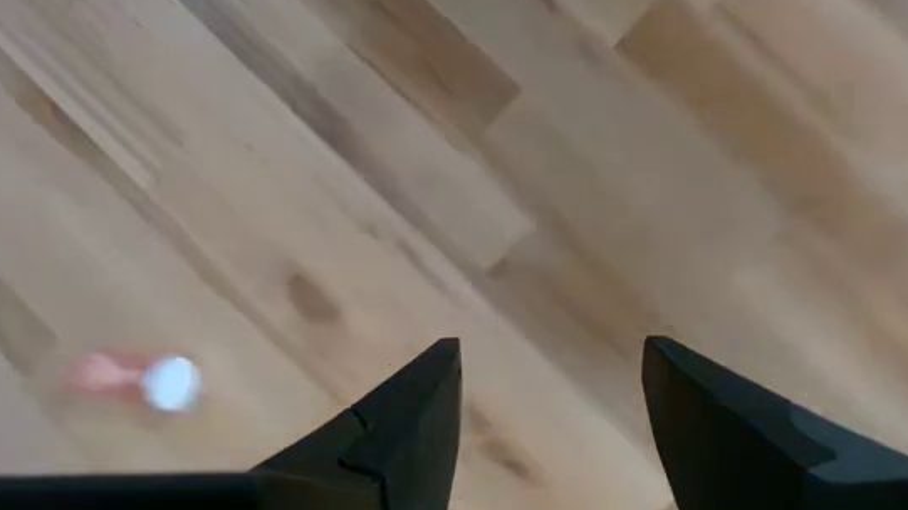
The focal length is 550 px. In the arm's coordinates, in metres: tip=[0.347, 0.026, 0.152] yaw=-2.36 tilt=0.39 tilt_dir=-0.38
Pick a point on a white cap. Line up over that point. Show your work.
White cap: pixel (172, 374)
Going straight down, the gripper lands at: (583, 302)
Error right in the image ~ -0.206 m
Error up in the image ~ -0.038 m
Image right, in the arm's axes = (cos(yaw), sin(yaw)) = (cos(-2.36), sin(-2.36)) = (-0.710, -0.704)
Image up, in the arm's axes = (-sin(yaw), cos(yaw)) = (0.704, -0.710)
Move = error right * image right + error up * image up = -0.206 * (-0.710, -0.704) + (-0.038) * (0.704, -0.710) = (0.120, 0.172) m
Target = tip + move = (0.347, 0.026) + (0.120, 0.172) = (0.467, 0.198) m
Distance to move = sqrt(0.120**2 + 0.172**2) = 0.210 m
Lined up already (within 0.02 m)? 0.210 >= 0.02, so no
